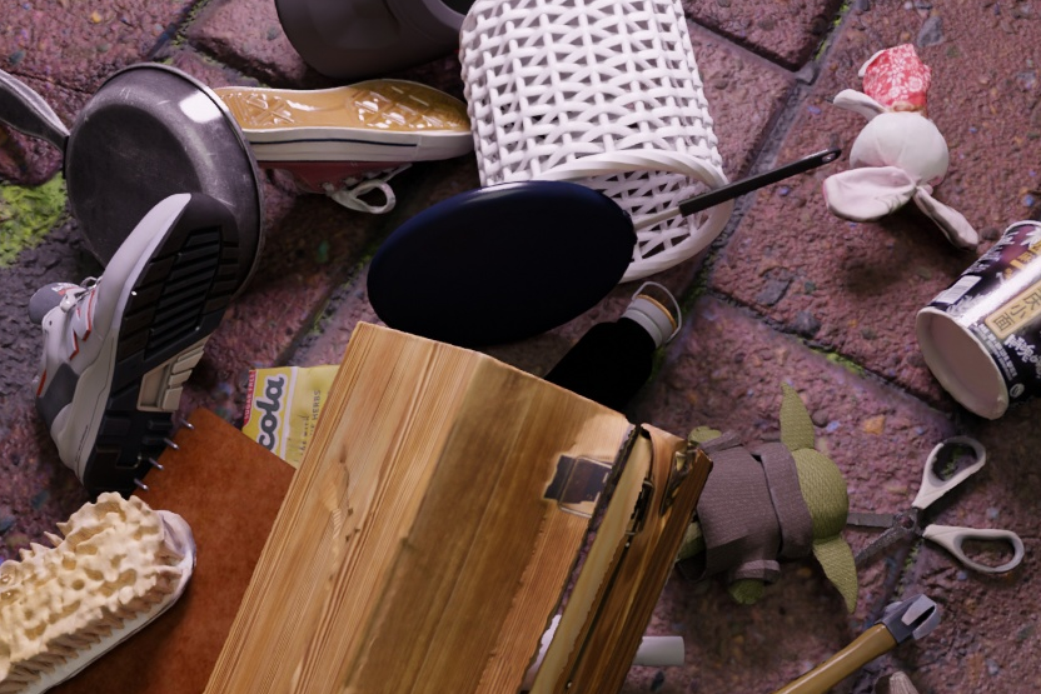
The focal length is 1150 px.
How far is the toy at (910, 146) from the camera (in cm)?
98.8
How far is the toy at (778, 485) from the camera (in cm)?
86.0
